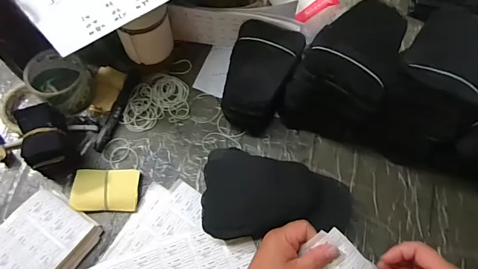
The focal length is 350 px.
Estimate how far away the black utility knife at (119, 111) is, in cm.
56.7
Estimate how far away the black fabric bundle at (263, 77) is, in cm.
55.8
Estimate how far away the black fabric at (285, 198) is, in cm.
50.4
